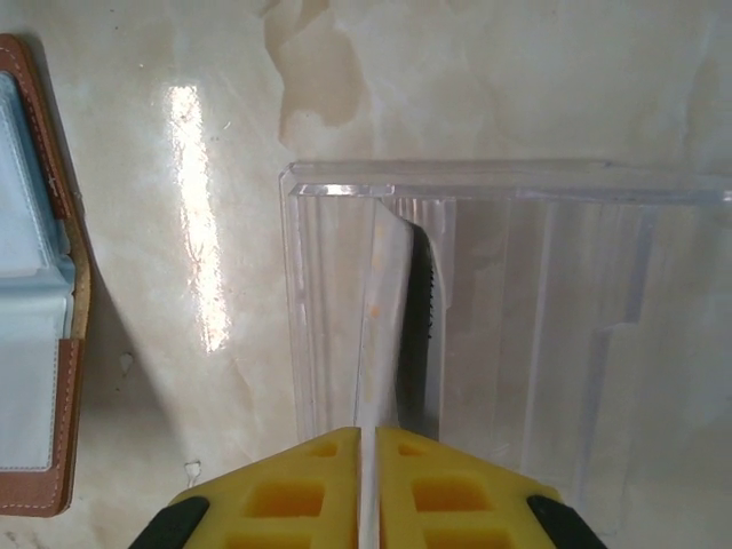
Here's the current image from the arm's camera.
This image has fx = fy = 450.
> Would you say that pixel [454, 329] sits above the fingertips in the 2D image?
Yes.
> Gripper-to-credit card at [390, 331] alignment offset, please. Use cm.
0.6 cm to the right and 1.0 cm up, then it's aligned.
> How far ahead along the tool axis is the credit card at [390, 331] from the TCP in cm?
About 3.0 cm, forward only.
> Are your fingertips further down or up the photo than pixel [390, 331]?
In the photo, the fingertips appear further down.
